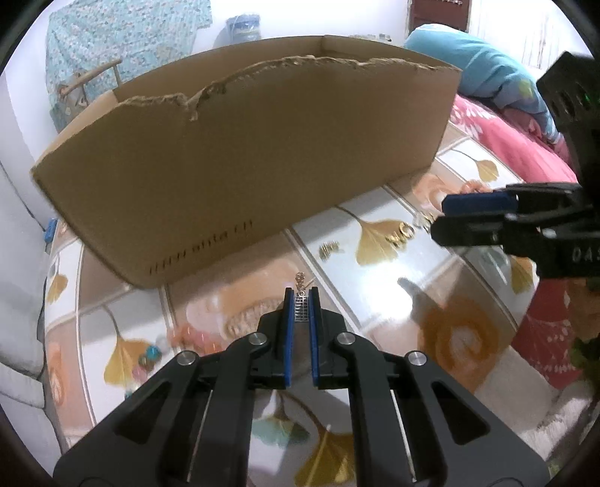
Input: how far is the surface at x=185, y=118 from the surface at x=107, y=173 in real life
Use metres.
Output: around 0.039 m
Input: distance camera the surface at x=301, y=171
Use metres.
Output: around 0.125 m
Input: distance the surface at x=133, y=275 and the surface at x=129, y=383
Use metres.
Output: around 0.070 m
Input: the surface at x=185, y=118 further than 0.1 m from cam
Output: no
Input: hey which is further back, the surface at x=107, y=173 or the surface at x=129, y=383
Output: the surface at x=129, y=383
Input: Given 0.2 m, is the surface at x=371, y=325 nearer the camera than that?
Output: yes
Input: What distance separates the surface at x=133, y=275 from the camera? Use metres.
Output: around 0.112 m
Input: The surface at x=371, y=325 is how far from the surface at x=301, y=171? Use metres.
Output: around 0.095 m
